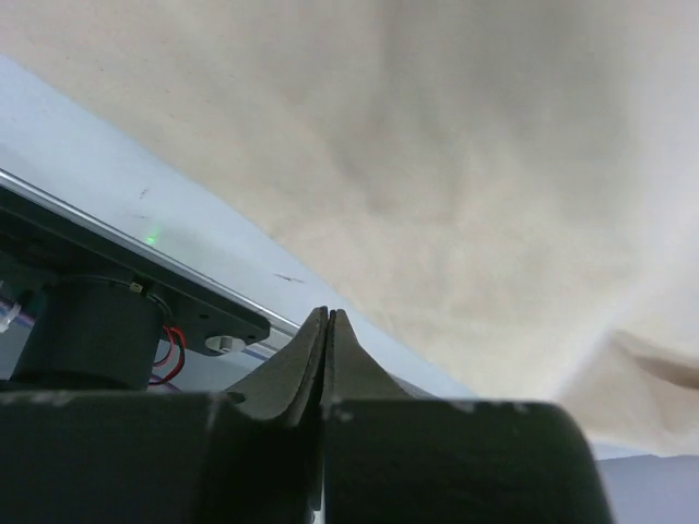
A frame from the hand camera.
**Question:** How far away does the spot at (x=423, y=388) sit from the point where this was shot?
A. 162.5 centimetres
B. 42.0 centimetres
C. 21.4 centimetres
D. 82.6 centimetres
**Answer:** B

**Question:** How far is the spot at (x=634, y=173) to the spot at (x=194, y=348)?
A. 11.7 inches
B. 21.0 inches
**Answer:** A

